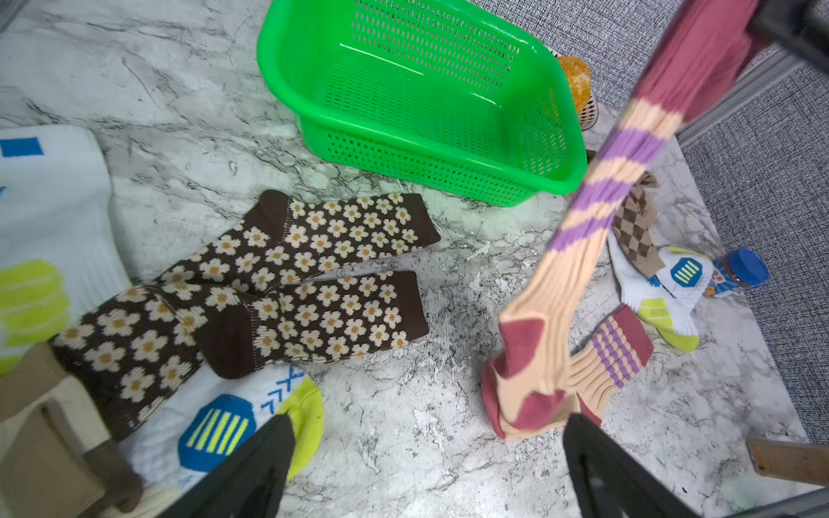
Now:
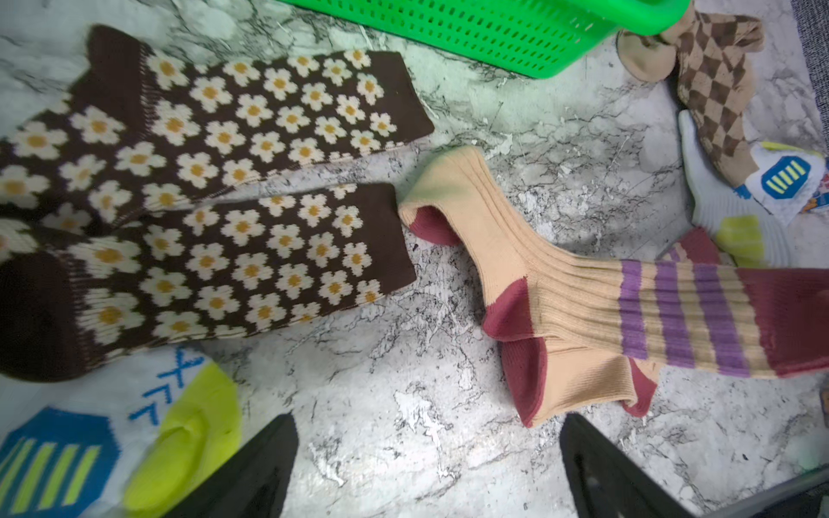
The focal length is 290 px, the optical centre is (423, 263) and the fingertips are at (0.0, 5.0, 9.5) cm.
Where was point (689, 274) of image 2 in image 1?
[620, 338]
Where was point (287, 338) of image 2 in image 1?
[347, 366]
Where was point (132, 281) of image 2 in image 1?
[275, 323]
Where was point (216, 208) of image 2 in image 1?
[315, 284]
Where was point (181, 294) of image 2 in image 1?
[293, 333]
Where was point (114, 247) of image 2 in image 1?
[270, 304]
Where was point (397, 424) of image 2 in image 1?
[414, 432]
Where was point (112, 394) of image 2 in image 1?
[253, 391]
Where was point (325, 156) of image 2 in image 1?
[376, 254]
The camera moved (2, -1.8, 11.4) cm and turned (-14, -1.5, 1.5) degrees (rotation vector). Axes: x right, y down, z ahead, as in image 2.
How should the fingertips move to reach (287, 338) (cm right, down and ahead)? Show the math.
Match in image 1: (347, 366)
Lens distortion: small
With the camera's turn undone = (347, 366) rotated by (14, 1.5, -1.5) degrees = (361, 293)
Disparity in x = 361 - 287 = 74 px
Pixels from centre = 361 - 423 = -62 px
Depth = (focal length * move right - pixels from centre * move ahead) / disparity = (290 * 2 - (-62) * 11.4) / 74 = (580 - (-706.8)) / 74 = 1286.8 / 74 = 17.4 cm
Right of the camera ~ -8.2 cm
Down from the camera ~ 4.2 cm
From the fingertips = (right, down, depth) - fingertips = (-8.2, 4.2, 17.4) - (0.0, 5.0, 9.5) = (-8.2, -0.8, 7.9) cm
Is that point where the fingertips would close? no
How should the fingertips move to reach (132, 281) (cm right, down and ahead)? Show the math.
Match in image 1: (275, 323)
Lens distortion: small
With the camera's turn undone = (275, 323) rotated by (14, 1.5, -1.5) degrees = (288, 255)
Disparity in x = 288 - 132 = 156 px
Pixels from centre = 288 - 423 = -135 px
Depth = (focal length * move right - pixels from centre * move ahead) / disparity = (290 * 2 - (-135) * 11.4) / 156 = (580 - (-1539)) / 156 = 2119 / 156 = 13.6 cm
Right of the camera = (x - centre x) * depth / focal length = (132 - 423) * 13.6 / 290 = -13.6 cm
Down from the camera = (y - centre y) * depth / focal length = (281 - 263) * 13.6 / 290 = 0.8 cm
From the fingertips = (right, down, depth) - fingertips = (-13.6, 0.8, 13.6) - (0.0, 5.0, 9.5) = (-13.6, -4.2, 4.1) cm
Is that point where the fingertips would close? no
